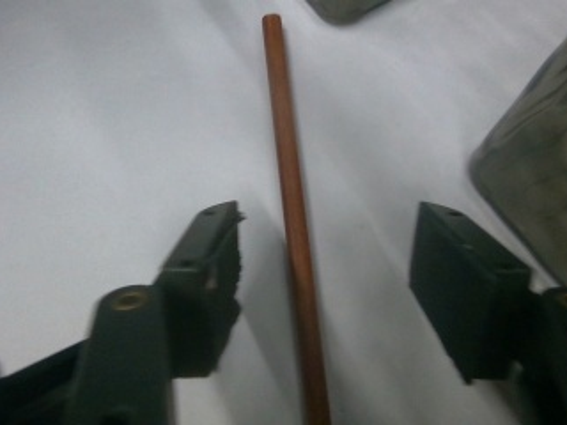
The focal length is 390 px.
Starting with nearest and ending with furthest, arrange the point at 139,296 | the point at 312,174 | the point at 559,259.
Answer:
the point at 139,296 → the point at 559,259 → the point at 312,174

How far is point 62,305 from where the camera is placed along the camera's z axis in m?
0.119

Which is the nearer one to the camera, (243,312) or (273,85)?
(243,312)

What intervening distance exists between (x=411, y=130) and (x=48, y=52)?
145mm

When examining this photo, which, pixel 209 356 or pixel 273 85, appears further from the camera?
pixel 273 85

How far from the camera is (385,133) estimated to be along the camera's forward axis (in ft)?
0.436

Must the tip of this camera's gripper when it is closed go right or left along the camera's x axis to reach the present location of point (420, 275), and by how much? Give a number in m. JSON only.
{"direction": "right", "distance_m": 0.022}

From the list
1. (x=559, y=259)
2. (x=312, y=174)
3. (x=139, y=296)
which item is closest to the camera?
(x=139, y=296)

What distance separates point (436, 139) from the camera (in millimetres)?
131

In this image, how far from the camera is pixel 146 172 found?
13.3cm

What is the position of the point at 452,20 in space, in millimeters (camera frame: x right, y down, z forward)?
(66, -75, 149)

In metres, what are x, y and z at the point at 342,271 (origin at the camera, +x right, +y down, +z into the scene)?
(0.018, 0.018, 0.117)

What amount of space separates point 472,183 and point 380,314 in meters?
0.052

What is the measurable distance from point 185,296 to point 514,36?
6.08 inches

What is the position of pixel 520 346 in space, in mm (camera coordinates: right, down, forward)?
(42, 24, 67)

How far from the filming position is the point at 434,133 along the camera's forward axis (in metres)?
0.132

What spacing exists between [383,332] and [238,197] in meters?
0.061

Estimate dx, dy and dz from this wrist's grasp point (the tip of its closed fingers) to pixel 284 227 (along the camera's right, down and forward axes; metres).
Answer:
(-0.010, -0.002, 0.010)

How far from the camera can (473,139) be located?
13.0 cm

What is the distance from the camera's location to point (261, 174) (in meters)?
0.130

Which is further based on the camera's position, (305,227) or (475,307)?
(305,227)

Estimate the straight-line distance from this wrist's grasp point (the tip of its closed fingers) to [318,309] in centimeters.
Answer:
2.2

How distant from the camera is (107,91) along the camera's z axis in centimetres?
14.6

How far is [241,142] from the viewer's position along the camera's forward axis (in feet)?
0.441

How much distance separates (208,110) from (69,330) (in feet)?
0.278

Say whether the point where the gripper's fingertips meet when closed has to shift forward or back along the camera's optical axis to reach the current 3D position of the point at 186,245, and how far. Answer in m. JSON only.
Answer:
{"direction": "back", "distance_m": 0.035}

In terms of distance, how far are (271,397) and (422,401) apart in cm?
4.1
